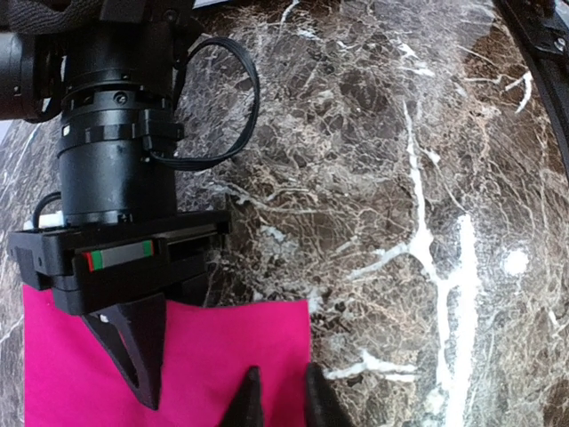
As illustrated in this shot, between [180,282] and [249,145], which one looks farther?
[249,145]

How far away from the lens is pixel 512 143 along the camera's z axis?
0.157 m

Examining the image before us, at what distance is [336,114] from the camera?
0.198 m

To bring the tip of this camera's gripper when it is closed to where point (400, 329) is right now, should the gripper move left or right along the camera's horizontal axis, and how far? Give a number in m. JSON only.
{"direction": "right", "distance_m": 0.060}

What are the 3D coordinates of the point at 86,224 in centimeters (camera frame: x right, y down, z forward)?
(-7.7, 0.4, 10.7)

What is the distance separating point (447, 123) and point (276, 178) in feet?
0.395

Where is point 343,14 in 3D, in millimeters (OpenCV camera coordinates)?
(63, -189, 241)

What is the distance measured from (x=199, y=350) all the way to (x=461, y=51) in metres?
0.279

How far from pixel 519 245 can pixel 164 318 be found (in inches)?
7.41

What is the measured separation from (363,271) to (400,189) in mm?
53

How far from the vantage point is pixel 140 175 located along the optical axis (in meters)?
0.115

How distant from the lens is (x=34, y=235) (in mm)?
79

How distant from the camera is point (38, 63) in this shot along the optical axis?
9.2 centimetres

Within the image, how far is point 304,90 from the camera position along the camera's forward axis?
0.699 feet

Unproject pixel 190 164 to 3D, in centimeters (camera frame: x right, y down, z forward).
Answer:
(-3.7, -2.2, 12.6)

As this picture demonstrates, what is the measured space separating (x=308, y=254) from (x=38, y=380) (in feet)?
0.672

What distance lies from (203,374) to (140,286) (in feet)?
0.179

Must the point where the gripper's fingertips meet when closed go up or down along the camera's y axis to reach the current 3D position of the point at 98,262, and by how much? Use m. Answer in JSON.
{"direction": "up", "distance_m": 0.038}

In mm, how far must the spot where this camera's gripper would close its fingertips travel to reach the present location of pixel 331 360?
60

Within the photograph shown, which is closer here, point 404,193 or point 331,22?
point 404,193

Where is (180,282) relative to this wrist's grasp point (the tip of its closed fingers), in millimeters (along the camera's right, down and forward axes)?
(-44, -25, 31)

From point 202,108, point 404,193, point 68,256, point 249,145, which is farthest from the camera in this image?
point 202,108

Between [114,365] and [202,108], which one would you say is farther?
[202,108]

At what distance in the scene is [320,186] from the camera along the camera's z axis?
0.592 ft

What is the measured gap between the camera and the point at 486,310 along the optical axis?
0.129 metres

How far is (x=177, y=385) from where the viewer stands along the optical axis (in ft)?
0.418

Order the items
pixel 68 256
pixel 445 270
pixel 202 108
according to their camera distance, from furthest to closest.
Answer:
pixel 202 108 > pixel 445 270 > pixel 68 256
